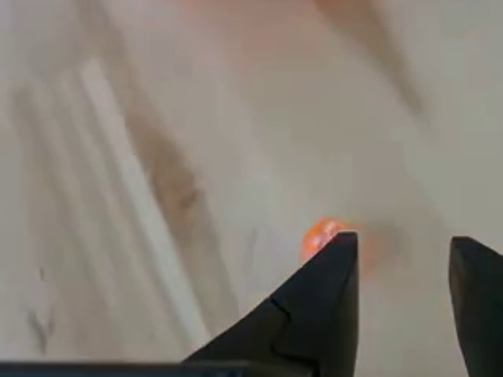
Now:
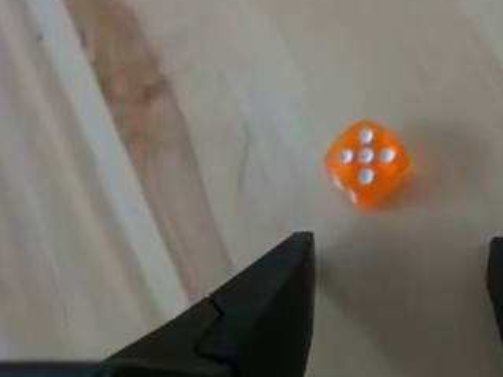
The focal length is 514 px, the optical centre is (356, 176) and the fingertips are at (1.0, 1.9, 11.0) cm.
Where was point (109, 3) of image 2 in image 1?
[162, 141]
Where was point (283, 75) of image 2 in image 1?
[277, 189]
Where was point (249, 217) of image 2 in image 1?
[255, 288]
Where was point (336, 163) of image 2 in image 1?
[308, 246]
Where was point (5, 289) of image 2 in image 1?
[86, 331]
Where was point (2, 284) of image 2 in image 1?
[84, 328]
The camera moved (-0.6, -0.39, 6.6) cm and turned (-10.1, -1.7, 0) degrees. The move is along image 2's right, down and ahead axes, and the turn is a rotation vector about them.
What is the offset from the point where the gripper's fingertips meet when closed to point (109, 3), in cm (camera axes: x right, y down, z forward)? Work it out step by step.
In image 1: (162, 141)
Lens distortion: small
Corrected for the turn = (162, 141) rotated by (10.1, 1.7, 0) degrees = (174, 49)
Shift in x = 174 - 109 = 65 px
Pixels from centre = 174 - 356 = -182 px
Depth = (focal length · move right - pixels from centre · move ahead) / shift = (514 · (-0.6) - (-182) · 6.6) / 65 = (-308.4 - (-1201.2)) / 65 = 892.8 / 65 = 13.7 cm
Right of the camera = (x - centre x) · depth / focal length = (109 - 356) · 13.7 / 514 = -6.6 cm
Down from the camera = (y - centre y) · depth / focal length = (3 - 176) · 13.7 / 514 = -4.6 cm
Offset = (right, down, depth) - fingertips = (-6.6, -4.6, 13.7) - (1.0, 1.9, 11.0) = (-7.6, -6.5, 2.7) cm
Between the fingers? no
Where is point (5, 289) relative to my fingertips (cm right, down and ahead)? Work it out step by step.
In image 1: (86, 331)
Lens distortion: small
Corrected for the turn = (86, 331) rotated by (10.1, 1.7, 0) degrees = (114, 235)
Shift in x = 114 - 5 = 109 px
Pixels from centre = 114 - 356 = -242 px
Depth = (focal length · move right - pixels from centre · move ahead) / shift = (514 · (-0.6) - (-242) · 6.6) / 109 = (-308.4 - (-1597.2)) / 109 = 1288.8 / 109 = 11.8 cm
Right of the camera = (x - centre x) · depth / focal length = (5 - 356) · 11.8 / 514 = -8.1 cm
Down from the camera = (y - centre y) · depth / focal length = (289 - 176) · 11.8 / 514 = 2.6 cm
Offset = (right, down, depth) - fingertips = (-8.1, 2.6, 11.8) - (1.0, 1.9, 11.0) = (-9.1, 0.7, 0.8) cm
Between the fingers? no
